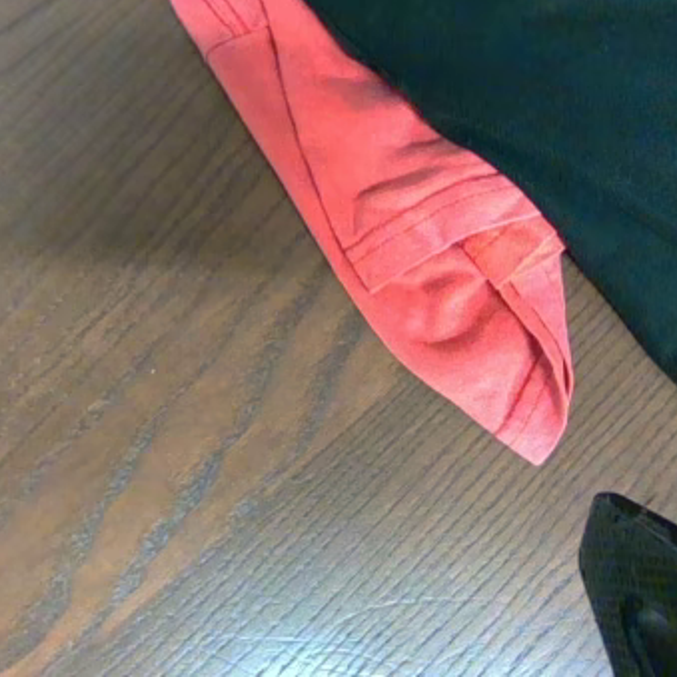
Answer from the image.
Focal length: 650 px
Input: How far ahead of your fingertips is the black garment near (670,86), counting only the way the gripper faces in centimeters?
Output: 16.9 cm
Input: Sideways move to line up with the black garment near (670,86), please. Use centimeters.
Output: 14.4 cm to the right
Input: How far left/right must the TCP travel to sit in line with the coral-red garment near (438,244) in centimeters?
Output: 5.8 cm to the right
Input: Compute the depth of the coral-red garment near (438,244) in camera coordinates. Use centimeters.
Output: 21.3 cm
